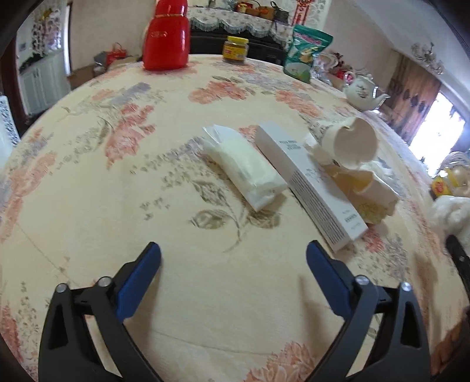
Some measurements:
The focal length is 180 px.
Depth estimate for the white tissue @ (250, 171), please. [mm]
around 150 mm
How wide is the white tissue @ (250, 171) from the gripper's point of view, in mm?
around 36 mm
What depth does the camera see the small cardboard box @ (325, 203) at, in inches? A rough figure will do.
around 6 in
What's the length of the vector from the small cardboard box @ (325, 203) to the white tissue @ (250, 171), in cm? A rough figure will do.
around 7 cm
